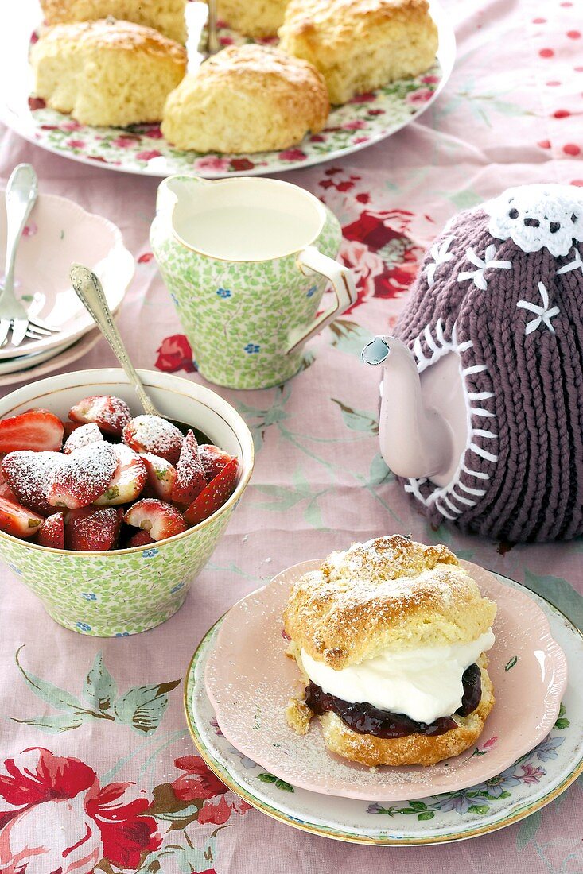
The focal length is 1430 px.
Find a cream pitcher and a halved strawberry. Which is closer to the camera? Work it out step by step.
Cream pitcher: pixel (249, 273), depth ≈ 76.2 cm
Halved strawberry: pixel (188, 473), depth ≈ 65.6 cm
Compare the depths: 65.6 < 76.2
Closer: halved strawberry
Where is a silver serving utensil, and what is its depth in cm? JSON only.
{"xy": [107, 326], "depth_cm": 73.9}
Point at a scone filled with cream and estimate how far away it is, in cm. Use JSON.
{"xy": [392, 652], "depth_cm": 59.0}
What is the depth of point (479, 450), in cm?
67.3
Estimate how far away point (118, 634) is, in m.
0.677
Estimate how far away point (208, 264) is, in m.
0.764
